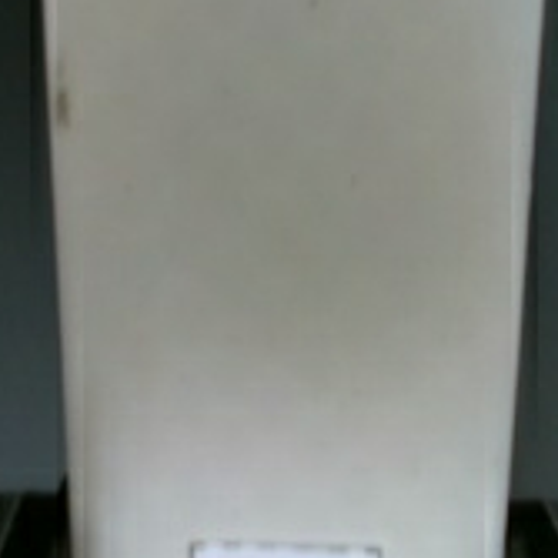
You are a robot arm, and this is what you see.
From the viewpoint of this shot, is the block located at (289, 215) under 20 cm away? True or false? True.
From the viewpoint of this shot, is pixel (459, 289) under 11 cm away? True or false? True.
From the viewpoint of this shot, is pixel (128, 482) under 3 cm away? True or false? False.
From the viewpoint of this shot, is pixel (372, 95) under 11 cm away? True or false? True.
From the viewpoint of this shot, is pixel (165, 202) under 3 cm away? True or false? False.
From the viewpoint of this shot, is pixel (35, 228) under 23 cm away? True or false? True.
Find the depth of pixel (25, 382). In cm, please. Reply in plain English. Approximately 10.5 cm.
